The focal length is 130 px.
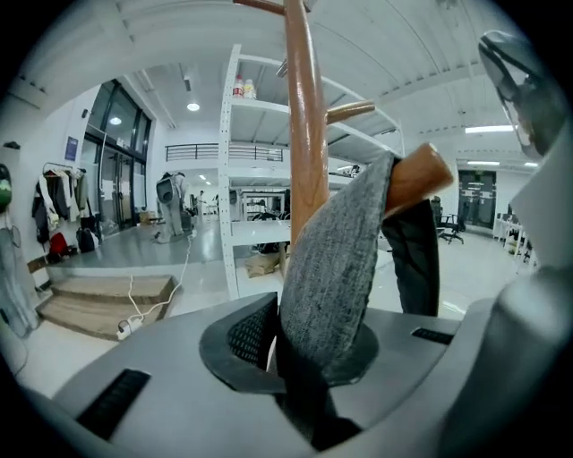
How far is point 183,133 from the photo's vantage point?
458.5 cm

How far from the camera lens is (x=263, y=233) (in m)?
0.812

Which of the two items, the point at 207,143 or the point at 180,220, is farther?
the point at 207,143

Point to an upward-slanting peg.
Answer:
(417, 174)

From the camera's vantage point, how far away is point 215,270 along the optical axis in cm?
122.6

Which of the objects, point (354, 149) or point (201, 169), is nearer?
point (354, 149)

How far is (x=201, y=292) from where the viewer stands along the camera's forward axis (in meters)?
1.122

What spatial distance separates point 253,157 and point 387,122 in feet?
20.141

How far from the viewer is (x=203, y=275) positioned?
3.891 feet

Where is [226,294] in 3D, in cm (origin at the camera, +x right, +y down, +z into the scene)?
(-56.2, 62.9, 114.6)

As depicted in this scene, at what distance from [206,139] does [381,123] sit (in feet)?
22.496

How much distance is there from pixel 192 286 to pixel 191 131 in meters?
7.068

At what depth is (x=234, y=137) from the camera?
1.001m

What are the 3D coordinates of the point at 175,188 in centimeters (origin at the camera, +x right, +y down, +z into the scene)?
(-194.0, -70.7, 194.1)

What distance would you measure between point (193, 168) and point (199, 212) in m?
2.149

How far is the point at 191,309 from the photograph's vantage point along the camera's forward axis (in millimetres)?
901

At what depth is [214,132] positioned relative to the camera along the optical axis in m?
5.102

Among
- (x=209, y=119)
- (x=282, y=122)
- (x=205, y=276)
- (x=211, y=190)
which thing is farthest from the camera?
(x=211, y=190)
